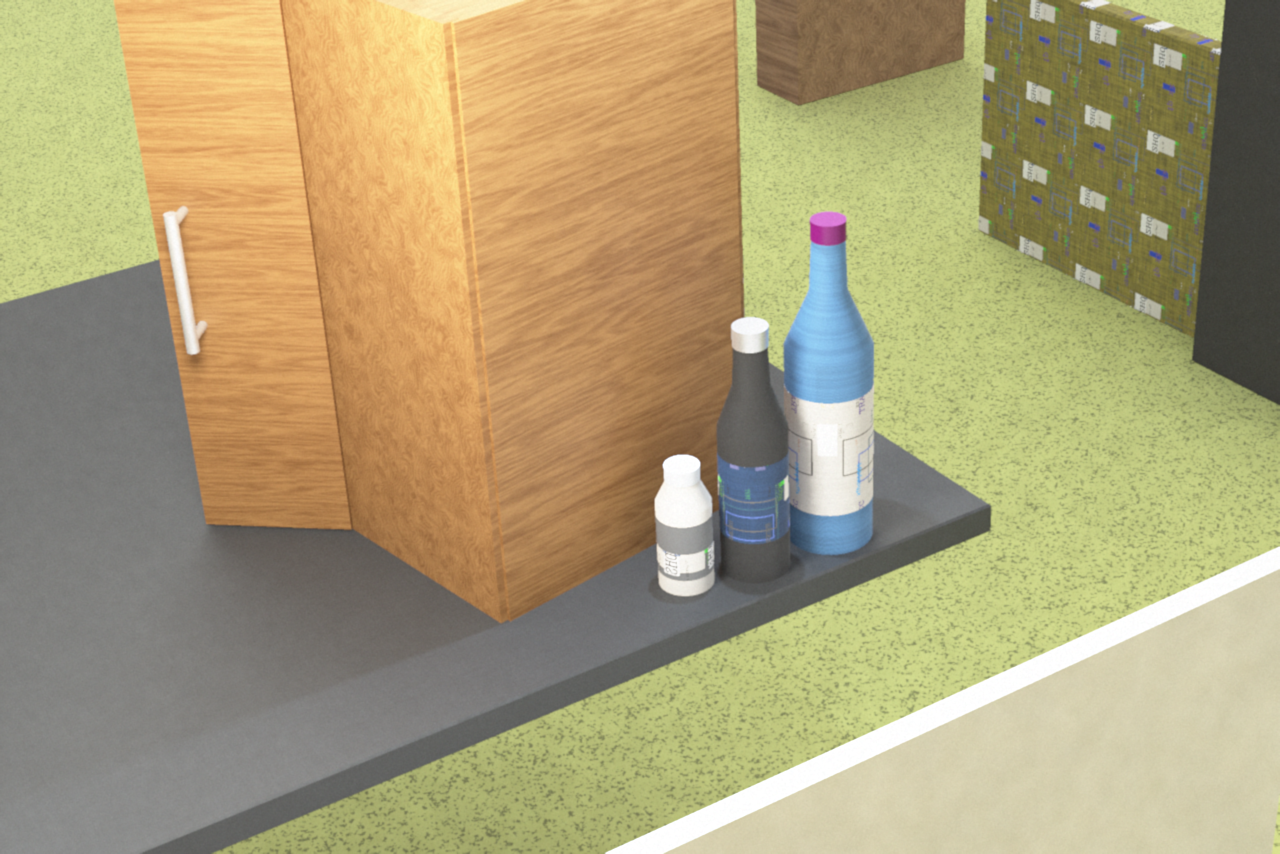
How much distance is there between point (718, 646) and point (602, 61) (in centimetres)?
138.4

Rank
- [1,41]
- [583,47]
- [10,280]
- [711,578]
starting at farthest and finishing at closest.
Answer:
[1,41], [10,280], [711,578], [583,47]

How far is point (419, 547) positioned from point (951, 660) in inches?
46.53

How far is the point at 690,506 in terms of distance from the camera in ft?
5.730

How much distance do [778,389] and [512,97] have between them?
61.0 centimetres

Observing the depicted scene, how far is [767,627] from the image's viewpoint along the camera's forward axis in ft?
9.519

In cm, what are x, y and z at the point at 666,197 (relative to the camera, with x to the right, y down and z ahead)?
(2.2, -18.7, 171.8)

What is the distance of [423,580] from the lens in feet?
5.990

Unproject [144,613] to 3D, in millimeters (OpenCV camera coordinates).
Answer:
(-424, 159, 1802)

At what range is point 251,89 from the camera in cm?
169.7

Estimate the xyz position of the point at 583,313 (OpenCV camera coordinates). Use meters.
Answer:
(-0.046, -0.092, 1.699)

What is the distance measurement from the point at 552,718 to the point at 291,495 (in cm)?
93.6

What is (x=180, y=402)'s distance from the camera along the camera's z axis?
6.988 ft

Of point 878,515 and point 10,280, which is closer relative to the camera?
point 878,515

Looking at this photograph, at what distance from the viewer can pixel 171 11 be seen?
5.489ft

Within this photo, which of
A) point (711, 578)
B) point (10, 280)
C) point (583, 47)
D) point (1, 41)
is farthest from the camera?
point (1, 41)

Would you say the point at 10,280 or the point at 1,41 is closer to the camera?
the point at 10,280

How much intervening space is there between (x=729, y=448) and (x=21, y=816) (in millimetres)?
624

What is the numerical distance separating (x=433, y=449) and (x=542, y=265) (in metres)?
0.196

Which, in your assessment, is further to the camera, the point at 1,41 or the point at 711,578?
the point at 1,41

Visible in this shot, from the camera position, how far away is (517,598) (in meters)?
1.762

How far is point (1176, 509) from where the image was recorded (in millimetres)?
3113

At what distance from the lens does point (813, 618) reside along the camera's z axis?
2915mm
